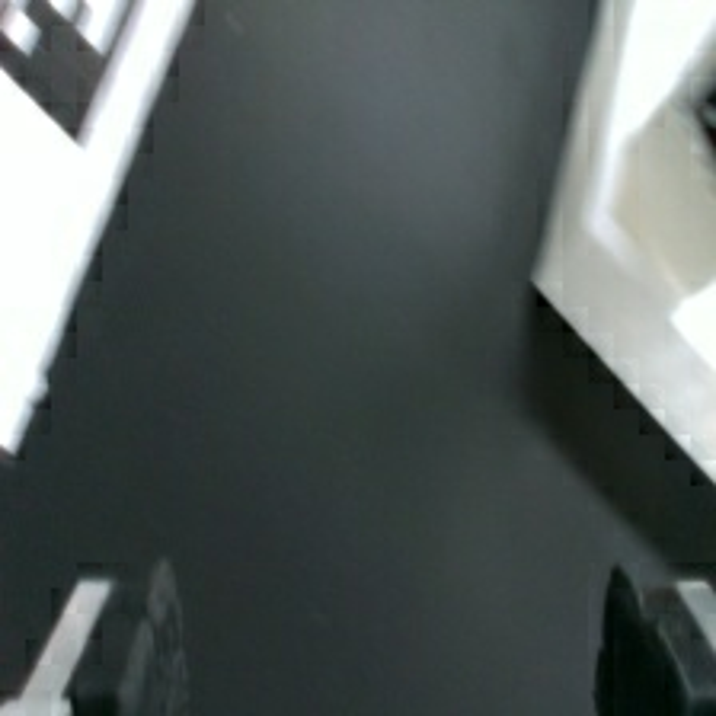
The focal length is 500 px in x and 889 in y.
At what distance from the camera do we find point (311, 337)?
157mm

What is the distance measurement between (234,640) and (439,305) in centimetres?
8.5

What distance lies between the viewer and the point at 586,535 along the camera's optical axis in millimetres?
162

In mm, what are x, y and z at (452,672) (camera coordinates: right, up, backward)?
(26, -53, -149)

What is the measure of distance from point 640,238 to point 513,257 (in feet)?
0.129

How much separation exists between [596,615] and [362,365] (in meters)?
0.085

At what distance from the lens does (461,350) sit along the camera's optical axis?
165mm

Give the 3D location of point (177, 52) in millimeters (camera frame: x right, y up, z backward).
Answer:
(-60, 54, -163)

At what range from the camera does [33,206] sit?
0.149m

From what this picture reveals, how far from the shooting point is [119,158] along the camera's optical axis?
0.510 ft

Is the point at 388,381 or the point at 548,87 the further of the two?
the point at 548,87

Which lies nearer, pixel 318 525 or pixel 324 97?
pixel 318 525

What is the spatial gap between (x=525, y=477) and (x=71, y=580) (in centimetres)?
13.3

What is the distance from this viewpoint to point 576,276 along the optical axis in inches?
6.13

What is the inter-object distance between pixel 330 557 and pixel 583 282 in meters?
0.090

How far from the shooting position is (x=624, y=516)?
0.165 m

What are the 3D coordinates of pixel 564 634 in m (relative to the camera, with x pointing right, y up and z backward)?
(0.062, -0.049, -0.156)

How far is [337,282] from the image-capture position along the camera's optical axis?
0.528 feet

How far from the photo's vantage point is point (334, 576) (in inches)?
5.81

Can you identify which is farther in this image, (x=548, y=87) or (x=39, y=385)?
(x=548, y=87)
